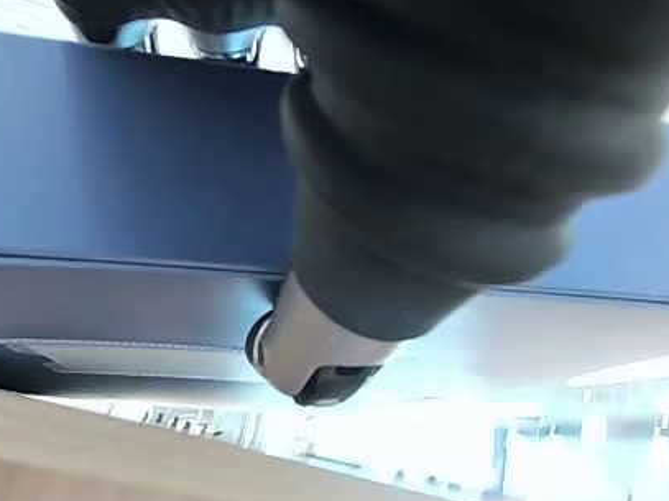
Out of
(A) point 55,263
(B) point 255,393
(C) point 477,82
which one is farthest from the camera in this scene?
(B) point 255,393

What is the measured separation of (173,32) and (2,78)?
0.115ft

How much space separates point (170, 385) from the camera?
18.9 centimetres

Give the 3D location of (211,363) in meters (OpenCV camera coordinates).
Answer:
(-0.040, 0.037, 0.161)

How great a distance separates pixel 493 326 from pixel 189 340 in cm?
8.3

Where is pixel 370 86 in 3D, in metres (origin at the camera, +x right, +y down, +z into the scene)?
(0.004, -0.018, 0.059)

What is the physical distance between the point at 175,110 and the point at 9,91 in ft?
0.098

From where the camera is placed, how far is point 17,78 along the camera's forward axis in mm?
93

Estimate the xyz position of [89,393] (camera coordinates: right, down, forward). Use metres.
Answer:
(-0.107, 0.062, 0.210)

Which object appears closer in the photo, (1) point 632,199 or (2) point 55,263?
(2) point 55,263

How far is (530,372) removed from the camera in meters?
0.194

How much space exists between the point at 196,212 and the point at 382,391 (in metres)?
0.143

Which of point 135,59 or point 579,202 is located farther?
point 135,59

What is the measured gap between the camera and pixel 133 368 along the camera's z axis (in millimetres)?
162

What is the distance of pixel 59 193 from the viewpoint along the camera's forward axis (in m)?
0.091

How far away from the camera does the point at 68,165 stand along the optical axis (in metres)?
0.093

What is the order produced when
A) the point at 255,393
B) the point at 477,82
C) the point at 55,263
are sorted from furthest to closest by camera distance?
the point at 255,393 → the point at 55,263 → the point at 477,82

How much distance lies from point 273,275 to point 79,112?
0.158ft

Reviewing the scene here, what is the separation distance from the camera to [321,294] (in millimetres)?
87

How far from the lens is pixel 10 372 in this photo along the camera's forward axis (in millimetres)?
168

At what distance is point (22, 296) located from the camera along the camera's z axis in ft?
0.328

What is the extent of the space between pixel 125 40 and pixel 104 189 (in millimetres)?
34

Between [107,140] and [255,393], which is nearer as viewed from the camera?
[107,140]
